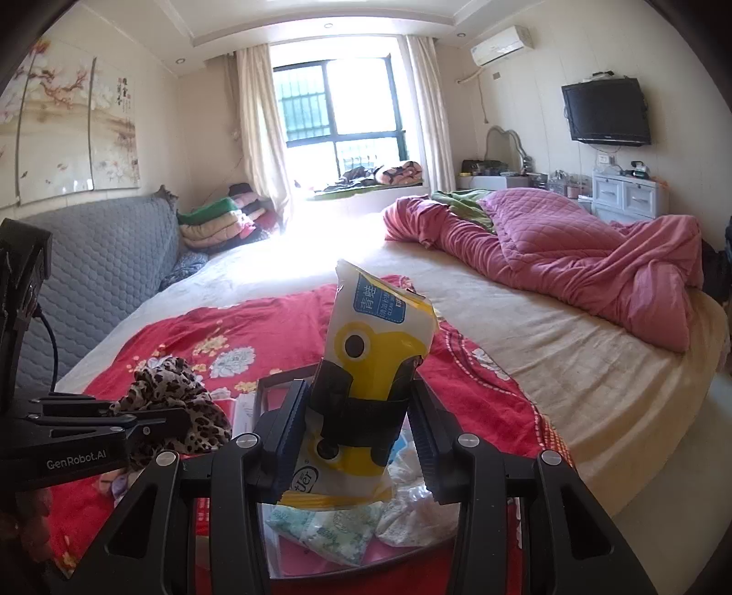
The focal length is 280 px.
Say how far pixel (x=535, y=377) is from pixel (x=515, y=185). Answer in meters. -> Estimated: 2.513 meters.
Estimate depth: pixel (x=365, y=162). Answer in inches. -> It's 133.4 inches away.
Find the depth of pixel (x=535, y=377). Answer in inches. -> I'd say 13.8 inches.
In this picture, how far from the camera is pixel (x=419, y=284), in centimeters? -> The camera is 74.4 centimeters from pixel (x=419, y=284).
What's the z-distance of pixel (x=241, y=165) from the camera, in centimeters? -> Looks like 240.2 centimeters.
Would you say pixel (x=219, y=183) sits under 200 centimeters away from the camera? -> No
